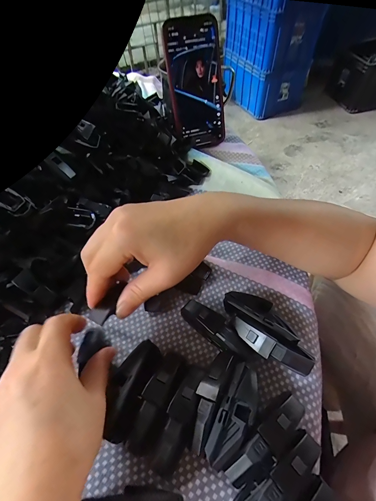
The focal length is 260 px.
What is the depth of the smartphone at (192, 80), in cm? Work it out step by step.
Edges: (187, 15), (202, 147)
Physical size parallel to the image plane ≈ 19.1 cm
Size in pixels = √((202 - 187)² + (147 - 15)²) = 133 px
Depth = focal length · physical size / size in pixels = 260 · 19.1 / 133 = 37.3 cm
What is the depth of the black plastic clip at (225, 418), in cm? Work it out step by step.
Edges: (244, 362), (199, 455)
Physical size parallel to the image plane ≈ 7.9 cm
Size in pixels = √((244 - 199)² + (455 - 362)²) = 103 px
Depth = focal length · physical size / size in pixels = 260 · 7.9 / 103 = 19.9 cm
